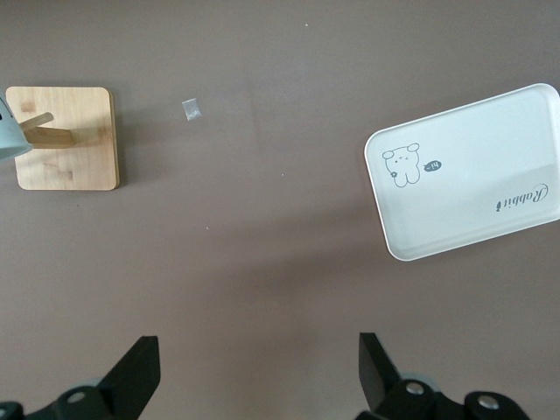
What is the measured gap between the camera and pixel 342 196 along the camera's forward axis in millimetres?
553

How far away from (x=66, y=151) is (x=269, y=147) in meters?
0.323

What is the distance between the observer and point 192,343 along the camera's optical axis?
0.601m

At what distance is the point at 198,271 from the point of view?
1.897 ft

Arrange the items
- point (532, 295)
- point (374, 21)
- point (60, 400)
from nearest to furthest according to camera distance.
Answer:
1. point (60, 400)
2. point (374, 21)
3. point (532, 295)

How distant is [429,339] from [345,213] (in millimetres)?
272

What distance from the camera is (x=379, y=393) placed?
0.389ft

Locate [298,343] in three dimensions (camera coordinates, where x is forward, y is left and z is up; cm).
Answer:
(59.8, -2.8, -22.9)

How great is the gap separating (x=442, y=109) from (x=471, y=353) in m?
0.425

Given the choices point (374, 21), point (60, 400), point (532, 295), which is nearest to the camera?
point (60, 400)

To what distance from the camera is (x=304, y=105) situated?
1.736ft

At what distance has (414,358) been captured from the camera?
600 mm

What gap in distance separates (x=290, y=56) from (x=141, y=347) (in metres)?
0.487

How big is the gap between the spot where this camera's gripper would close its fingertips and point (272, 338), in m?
0.461

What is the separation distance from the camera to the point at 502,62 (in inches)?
20.20

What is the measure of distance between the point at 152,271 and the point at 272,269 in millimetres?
206

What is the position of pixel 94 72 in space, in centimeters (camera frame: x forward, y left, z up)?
(52.4, 29.4, 22.1)

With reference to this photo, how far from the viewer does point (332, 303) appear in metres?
0.584

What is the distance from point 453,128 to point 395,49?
15.2 cm

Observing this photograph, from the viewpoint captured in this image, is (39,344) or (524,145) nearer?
(524,145)

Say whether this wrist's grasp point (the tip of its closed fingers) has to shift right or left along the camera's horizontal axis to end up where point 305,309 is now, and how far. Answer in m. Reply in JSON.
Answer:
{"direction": "right", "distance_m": 0.050}

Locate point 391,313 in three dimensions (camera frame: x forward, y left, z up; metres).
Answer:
(0.586, -0.189, -0.173)

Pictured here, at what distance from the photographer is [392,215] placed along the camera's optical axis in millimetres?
554

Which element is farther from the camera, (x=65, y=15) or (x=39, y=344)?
(x=39, y=344)

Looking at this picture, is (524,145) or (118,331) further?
(118,331)

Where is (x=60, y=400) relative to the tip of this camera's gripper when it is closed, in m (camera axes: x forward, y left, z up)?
(-0.062, 0.057, 0.005)

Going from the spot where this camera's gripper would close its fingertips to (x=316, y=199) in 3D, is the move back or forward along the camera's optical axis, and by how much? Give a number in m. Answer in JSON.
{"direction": "forward", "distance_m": 0.390}
